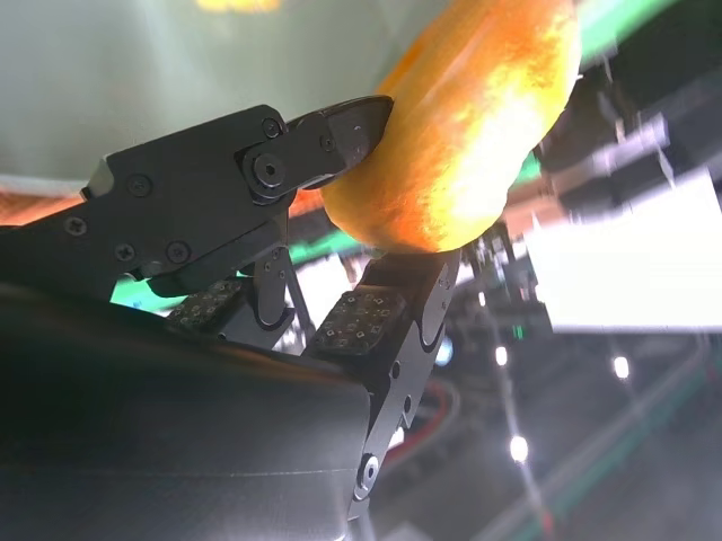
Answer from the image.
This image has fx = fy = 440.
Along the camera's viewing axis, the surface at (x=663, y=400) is 3.46 m out.
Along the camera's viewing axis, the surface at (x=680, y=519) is 2.59 m out.
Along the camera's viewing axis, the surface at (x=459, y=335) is 5.80 m out.
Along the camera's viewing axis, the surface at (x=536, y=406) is 4.23 m out.
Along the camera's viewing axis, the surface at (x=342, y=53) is 0.20 m out.
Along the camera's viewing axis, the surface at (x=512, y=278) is 5.47 m out.
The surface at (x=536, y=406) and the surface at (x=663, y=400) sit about 1.09 m from each other.
